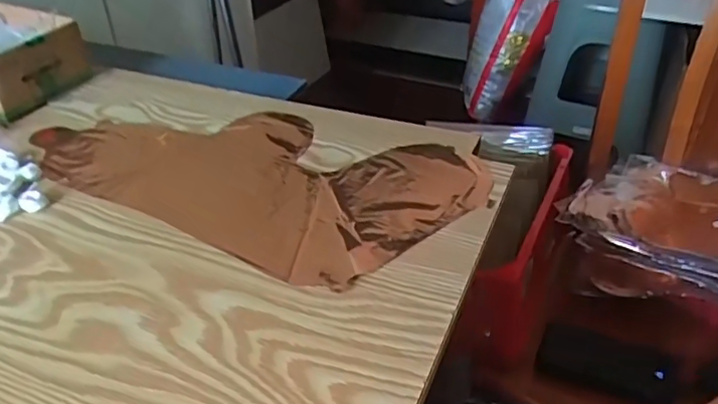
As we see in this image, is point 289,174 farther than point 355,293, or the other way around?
point 289,174

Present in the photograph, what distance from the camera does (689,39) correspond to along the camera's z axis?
66.03 inches

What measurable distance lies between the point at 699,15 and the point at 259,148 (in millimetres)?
1971

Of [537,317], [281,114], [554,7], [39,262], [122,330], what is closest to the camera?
[122,330]

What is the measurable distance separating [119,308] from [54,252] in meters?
0.10

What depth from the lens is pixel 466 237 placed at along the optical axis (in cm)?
45.8

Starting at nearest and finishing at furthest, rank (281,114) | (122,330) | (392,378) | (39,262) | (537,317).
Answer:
(392,378)
(122,330)
(39,262)
(281,114)
(537,317)

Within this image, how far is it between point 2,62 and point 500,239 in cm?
63.5

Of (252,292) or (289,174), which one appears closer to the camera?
(252,292)

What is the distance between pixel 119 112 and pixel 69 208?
0.18 m

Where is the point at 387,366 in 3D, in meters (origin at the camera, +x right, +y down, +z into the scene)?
(0.018, 0.101, 0.362)

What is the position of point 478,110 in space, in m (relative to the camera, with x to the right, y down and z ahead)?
(0.488, -0.376, 2.401)

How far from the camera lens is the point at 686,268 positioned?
75.1cm

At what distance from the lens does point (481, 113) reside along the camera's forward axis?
239.2 centimetres

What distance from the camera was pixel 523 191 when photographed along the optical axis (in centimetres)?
82.3

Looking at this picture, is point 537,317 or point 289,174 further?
point 537,317

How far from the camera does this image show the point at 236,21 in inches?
54.85

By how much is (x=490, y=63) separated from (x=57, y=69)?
6.221 ft

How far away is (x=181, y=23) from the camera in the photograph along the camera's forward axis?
125.8 cm

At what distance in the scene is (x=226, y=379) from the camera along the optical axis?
362 mm

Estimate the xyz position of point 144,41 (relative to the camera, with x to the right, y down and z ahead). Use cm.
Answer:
(-44.6, -33.3, 121.9)

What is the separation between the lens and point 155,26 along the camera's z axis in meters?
1.22

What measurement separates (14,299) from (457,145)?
0.40 metres
